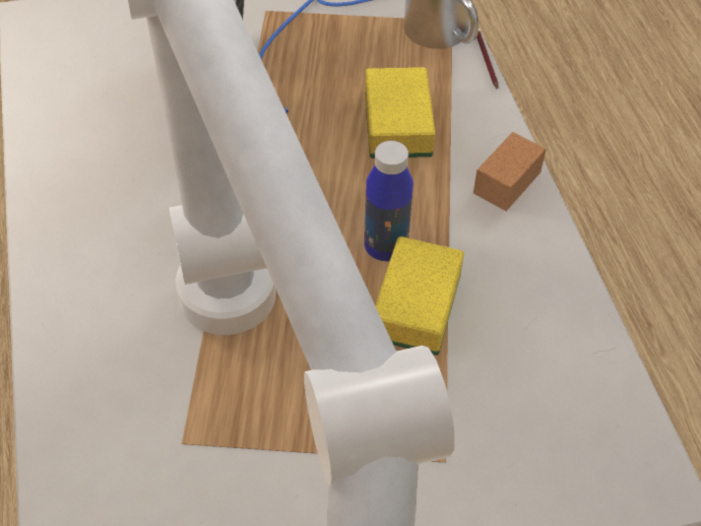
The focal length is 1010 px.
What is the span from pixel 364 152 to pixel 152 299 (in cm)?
28.7

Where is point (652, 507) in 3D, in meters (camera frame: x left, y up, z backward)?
(-0.254, -0.206, -0.854)

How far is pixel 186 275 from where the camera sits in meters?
0.881

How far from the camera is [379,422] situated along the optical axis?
59.4cm

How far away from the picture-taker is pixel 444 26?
3.873 feet

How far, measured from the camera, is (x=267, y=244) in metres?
0.647

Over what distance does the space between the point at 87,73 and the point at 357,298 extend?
2.208 ft

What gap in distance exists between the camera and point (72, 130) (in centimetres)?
111.9

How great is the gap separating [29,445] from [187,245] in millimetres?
224

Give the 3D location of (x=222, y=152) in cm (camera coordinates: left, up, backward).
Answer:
(8.6, 7.4, -67.3)

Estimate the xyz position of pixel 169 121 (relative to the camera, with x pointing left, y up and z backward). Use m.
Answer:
(0.144, 0.113, -0.805)

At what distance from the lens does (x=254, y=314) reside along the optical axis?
941 millimetres

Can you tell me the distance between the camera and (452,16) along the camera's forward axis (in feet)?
3.843

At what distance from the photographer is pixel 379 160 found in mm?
913

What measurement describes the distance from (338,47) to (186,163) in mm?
438

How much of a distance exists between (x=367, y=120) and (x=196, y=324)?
12.50 inches

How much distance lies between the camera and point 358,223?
1040 millimetres

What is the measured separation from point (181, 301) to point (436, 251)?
24.6 cm
